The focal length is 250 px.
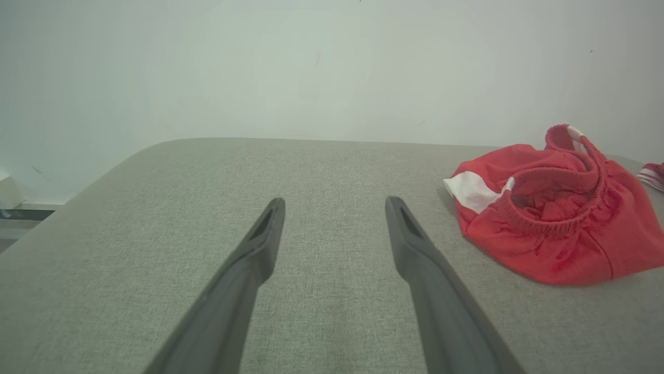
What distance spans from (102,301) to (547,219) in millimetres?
390

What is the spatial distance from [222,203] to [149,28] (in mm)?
503

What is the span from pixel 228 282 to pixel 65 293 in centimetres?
23.3

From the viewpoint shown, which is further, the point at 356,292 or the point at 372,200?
the point at 372,200

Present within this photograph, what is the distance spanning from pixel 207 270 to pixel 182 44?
54.7cm

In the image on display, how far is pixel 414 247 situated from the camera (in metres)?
0.078

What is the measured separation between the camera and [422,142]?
2.144ft

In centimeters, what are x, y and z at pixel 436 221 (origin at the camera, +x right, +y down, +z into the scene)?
(11.1, 2.5, 26.8)

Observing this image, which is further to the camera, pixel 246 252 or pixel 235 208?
pixel 235 208

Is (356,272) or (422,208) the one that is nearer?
(356,272)

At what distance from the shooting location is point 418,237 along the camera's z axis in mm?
83

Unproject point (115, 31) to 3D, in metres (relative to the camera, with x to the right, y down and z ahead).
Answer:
(-0.468, -0.356, 0.501)

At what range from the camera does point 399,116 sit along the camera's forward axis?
619mm

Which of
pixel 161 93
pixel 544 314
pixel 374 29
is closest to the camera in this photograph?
pixel 544 314

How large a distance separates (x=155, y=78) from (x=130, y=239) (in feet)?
1.617

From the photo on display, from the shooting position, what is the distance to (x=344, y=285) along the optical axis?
8.10 inches

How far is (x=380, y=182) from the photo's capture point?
327 millimetres

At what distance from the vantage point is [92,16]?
484 millimetres

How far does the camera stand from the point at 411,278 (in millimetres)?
79

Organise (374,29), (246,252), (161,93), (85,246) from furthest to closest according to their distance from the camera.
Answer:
(161,93) → (374,29) → (85,246) → (246,252)

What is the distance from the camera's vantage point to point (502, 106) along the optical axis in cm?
61.4

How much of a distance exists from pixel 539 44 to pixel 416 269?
747 mm

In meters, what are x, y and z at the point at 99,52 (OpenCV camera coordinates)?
(-0.520, -0.325, 0.519)
